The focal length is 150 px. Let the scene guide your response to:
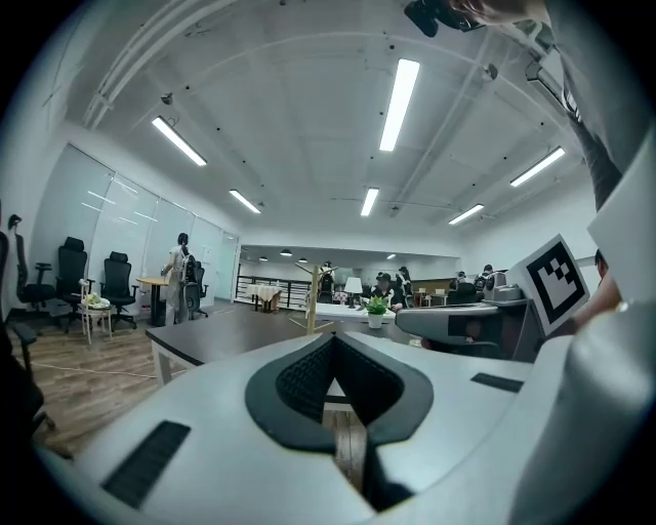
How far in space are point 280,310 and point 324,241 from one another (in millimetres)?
2618

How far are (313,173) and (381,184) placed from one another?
5.812ft

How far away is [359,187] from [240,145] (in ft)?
10.008

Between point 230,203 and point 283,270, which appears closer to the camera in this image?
point 230,203

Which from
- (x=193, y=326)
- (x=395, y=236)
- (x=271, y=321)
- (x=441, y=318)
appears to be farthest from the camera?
(x=395, y=236)

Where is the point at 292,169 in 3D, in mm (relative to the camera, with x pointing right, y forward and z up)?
(-901, 3439, 2167)

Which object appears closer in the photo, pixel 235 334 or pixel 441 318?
pixel 441 318

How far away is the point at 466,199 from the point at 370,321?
469.9 cm

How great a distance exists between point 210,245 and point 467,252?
811.2 cm

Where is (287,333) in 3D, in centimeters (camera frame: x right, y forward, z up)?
(-21.9, 74.7, -39.7)

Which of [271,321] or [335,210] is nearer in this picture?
[271,321]

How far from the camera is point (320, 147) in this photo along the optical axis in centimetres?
274.1

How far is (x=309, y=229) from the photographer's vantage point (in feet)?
16.847

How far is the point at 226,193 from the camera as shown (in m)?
3.938

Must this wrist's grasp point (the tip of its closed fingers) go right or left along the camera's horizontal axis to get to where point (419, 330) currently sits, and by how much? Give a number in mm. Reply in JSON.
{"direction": "right", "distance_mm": 76}

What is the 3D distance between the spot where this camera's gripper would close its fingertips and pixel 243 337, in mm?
705

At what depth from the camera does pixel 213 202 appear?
358.2 cm

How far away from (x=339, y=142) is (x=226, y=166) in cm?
274.1

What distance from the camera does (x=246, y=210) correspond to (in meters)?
4.965

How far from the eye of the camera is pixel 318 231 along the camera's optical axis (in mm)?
5123

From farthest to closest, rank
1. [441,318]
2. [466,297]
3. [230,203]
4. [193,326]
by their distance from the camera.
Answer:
[230,203], [466,297], [193,326], [441,318]

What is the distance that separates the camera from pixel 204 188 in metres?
3.152

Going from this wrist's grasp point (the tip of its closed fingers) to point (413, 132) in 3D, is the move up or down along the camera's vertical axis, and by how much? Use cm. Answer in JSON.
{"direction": "up", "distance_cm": 222.5}

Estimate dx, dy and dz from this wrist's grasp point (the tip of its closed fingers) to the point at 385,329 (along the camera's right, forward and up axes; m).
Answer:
(0.358, 0.810, -0.413)

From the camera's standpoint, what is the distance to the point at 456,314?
0.107 meters

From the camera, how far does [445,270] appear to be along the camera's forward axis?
5003mm

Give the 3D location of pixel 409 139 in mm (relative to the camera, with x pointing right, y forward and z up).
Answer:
(1448, 2216, 2143)
